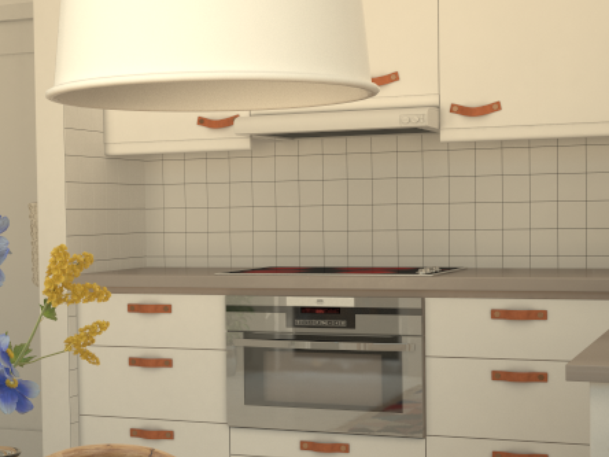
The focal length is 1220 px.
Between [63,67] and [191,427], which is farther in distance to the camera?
[191,427]

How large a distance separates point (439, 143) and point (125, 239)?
4.14 ft

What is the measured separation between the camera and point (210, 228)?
477 centimetres

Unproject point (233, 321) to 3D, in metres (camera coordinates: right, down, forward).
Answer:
(-0.24, 0.32, 4.12)

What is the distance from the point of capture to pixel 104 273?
4348mm

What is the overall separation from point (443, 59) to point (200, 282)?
1.11m

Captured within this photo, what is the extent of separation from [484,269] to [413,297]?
454 millimetres

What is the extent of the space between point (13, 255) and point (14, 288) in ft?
0.46

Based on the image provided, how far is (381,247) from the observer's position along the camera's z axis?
4533mm

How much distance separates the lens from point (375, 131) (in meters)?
4.26

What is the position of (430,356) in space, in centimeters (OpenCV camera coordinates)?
(40, 41, 391)

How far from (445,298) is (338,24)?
10.3 feet

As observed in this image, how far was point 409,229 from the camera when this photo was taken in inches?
177

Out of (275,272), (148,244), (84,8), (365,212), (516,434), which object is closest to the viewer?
(84,8)

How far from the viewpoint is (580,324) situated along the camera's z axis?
374cm

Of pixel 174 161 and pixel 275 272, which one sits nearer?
pixel 275 272

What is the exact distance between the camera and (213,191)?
15.6 feet

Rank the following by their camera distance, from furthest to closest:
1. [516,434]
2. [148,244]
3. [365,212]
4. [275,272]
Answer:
[148,244] > [365,212] > [275,272] > [516,434]

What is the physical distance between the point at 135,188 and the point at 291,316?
106 cm

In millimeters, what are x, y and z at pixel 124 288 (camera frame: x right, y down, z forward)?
(-641, 215, 4291)

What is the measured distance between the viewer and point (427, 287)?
3.87 meters

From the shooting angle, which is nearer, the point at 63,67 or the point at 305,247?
the point at 63,67

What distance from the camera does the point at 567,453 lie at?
376 centimetres
